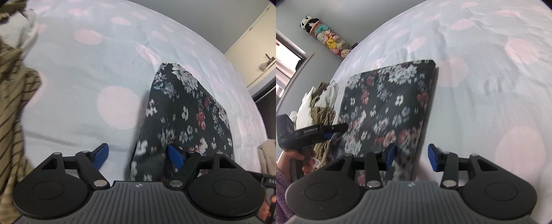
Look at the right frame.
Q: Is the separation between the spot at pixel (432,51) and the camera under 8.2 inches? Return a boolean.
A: false
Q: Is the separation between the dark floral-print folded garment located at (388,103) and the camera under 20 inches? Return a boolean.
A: true
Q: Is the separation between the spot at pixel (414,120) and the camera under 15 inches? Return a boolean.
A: true
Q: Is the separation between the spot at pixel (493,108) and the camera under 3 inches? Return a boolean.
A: false
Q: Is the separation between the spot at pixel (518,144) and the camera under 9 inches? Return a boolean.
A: true
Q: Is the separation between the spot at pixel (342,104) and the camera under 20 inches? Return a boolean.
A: true
